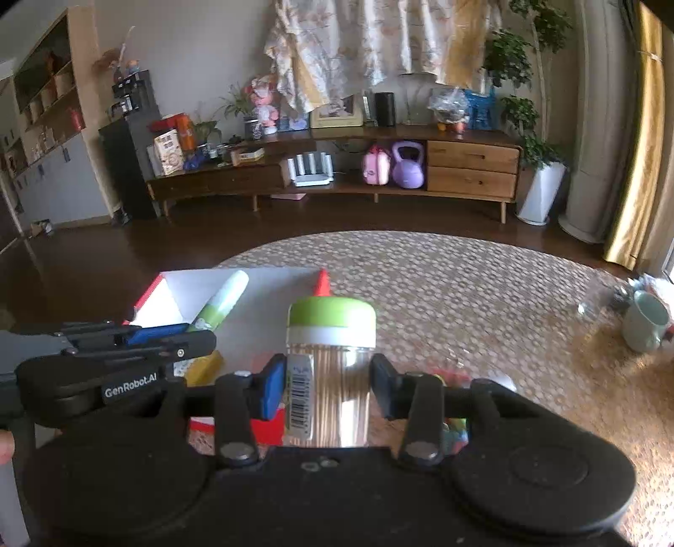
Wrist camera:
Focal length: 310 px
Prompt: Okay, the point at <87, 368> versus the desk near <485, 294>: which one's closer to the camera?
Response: point at <87, 368>

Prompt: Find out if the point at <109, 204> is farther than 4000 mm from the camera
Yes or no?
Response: No.

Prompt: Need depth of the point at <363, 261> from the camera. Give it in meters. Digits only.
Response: 0.60

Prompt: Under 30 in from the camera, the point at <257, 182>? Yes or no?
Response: No.

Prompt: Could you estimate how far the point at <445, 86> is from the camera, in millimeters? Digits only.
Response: 1411

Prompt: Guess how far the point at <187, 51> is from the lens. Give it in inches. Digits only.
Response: 63

